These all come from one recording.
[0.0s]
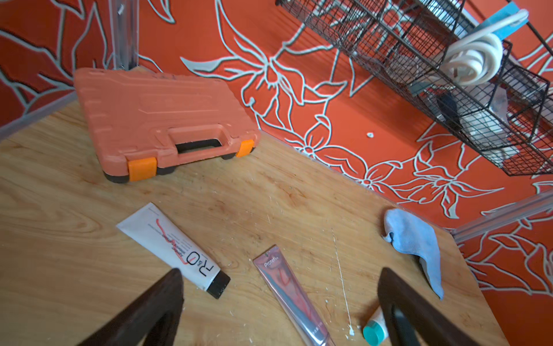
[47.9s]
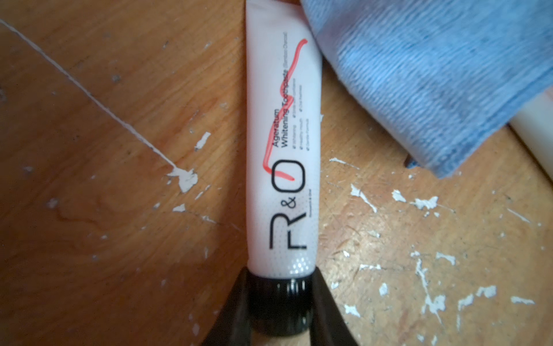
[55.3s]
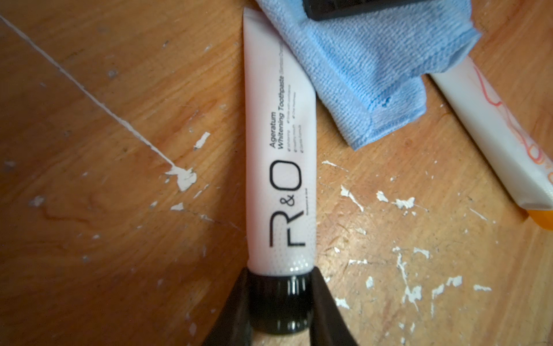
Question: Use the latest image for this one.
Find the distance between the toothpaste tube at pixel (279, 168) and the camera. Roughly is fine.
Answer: The scene depth at the toothpaste tube at pixel (279, 168) is 0.09m.

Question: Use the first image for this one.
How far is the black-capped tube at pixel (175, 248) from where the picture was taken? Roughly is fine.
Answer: The camera is separated from the black-capped tube at pixel (175, 248) by 0.26m.

